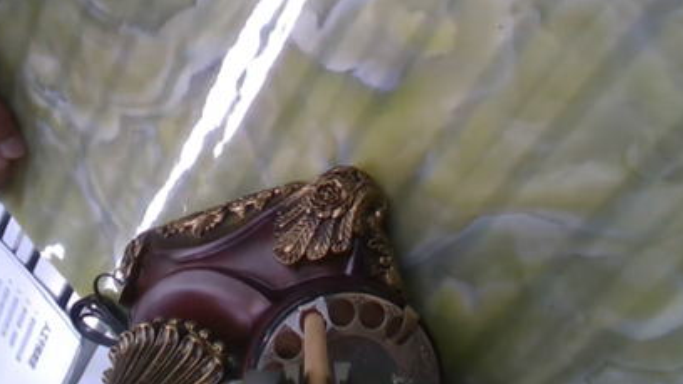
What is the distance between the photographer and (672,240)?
329 millimetres

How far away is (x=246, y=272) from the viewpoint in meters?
0.38

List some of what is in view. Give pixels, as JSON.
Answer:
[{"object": "thin pale stick", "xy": [313, 354]}]

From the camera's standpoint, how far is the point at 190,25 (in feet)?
1.45

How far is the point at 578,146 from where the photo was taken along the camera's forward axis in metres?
0.34

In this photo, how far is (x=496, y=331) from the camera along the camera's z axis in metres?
0.38

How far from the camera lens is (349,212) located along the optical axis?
37.2 centimetres

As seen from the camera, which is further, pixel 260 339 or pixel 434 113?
pixel 434 113

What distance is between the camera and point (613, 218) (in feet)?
1.11

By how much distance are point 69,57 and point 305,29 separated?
19.0cm

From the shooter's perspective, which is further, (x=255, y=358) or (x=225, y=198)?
(x=225, y=198)

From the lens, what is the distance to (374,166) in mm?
398

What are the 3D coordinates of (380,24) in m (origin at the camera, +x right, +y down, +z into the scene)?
(0.020, -0.084, 0.378)

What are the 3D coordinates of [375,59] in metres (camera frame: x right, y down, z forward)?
(0.018, -0.068, 0.384)

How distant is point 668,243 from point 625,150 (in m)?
0.04

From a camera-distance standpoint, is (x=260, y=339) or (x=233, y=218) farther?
(x=233, y=218)

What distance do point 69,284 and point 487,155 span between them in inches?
13.33

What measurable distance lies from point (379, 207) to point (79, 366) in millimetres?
302
